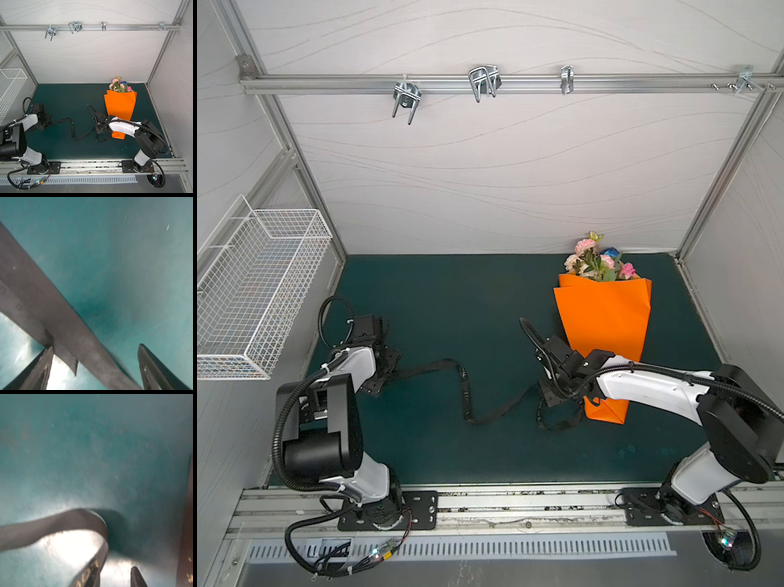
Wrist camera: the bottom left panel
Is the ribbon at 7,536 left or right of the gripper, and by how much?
Left by 10.6 cm.
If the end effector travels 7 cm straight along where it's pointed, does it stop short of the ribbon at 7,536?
Nope.
